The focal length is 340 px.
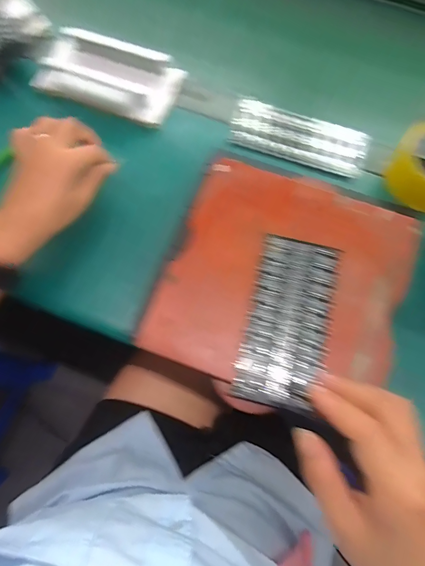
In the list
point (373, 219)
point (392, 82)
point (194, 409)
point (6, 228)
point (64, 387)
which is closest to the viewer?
point (6, 228)

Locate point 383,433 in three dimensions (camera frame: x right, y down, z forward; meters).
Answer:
(0.109, 0.097, 0.216)

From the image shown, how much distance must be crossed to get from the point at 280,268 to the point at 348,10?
1.694 ft

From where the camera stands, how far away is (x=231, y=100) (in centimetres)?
46.2

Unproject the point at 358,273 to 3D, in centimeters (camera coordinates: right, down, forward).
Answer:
(14.7, -1.0, 33.9)

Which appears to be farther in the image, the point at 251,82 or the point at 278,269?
the point at 251,82

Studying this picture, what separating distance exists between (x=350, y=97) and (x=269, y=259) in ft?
1.472

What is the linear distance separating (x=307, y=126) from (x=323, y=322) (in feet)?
0.898

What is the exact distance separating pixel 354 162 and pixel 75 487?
506 mm

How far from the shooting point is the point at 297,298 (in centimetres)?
33.3

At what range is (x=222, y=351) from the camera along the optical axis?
0.333 metres

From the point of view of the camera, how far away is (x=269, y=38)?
591mm

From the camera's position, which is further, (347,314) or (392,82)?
(392,82)

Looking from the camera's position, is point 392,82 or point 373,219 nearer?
point 373,219

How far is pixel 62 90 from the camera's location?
437 mm

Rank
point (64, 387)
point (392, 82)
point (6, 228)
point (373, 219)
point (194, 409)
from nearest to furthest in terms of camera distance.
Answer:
1. point (6, 228)
2. point (373, 219)
3. point (194, 409)
4. point (392, 82)
5. point (64, 387)

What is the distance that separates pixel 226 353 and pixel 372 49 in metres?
0.581

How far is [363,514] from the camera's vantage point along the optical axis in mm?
207

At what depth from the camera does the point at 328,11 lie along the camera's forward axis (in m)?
0.570

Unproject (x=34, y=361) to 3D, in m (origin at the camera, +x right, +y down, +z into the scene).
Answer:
(-0.424, 0.188, 0.804)

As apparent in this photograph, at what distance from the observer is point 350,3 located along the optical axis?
0.561 metres

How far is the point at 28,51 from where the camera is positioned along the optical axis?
457 mm

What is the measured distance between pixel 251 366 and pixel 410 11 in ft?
2.035
